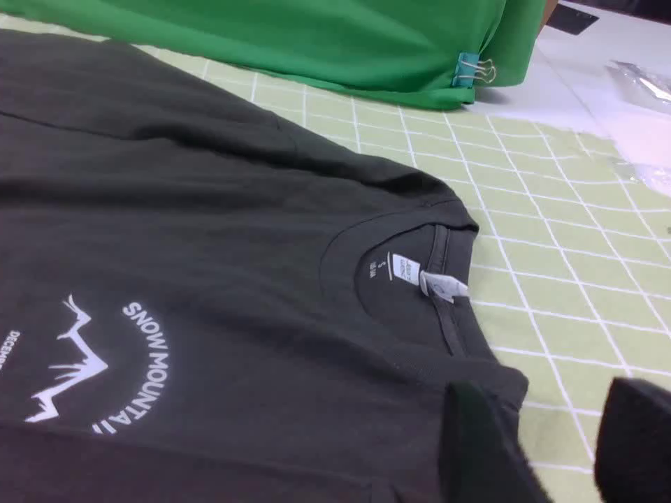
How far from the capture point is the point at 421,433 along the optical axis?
299mm

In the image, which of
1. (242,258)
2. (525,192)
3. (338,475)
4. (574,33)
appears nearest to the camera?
(338,475)

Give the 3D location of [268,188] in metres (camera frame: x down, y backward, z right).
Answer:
(-0.044, -0.442, -0.047)

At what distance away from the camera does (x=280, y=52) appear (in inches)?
24.22

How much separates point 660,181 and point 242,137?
39.6cm

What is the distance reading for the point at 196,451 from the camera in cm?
26.6

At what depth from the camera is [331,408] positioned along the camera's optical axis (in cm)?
30.1

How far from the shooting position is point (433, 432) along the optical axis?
302 millimetres

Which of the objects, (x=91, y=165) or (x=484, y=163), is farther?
(x=484, y=163)

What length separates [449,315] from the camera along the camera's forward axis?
1.212ft

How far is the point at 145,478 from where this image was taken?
0.25 metres

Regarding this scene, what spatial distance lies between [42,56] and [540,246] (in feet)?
1.40

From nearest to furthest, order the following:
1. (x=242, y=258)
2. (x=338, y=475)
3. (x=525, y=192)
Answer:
(x=338, y=475), (x=242, y=258), (x=525, y=192)

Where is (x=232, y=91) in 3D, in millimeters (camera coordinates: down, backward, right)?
(-145, -573, -93)

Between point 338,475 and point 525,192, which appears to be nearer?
point 338,475

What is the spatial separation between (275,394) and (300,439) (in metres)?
0.03

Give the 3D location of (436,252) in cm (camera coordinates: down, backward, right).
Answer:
(0.1, -42.2, 6.7)

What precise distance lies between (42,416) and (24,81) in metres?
0.32

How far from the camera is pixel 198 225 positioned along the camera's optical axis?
0.40m

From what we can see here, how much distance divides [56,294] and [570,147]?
1.653 feet

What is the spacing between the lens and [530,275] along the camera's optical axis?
432 millimetres

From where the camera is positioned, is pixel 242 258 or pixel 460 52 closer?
pixel 242 258

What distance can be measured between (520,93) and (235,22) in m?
0.34
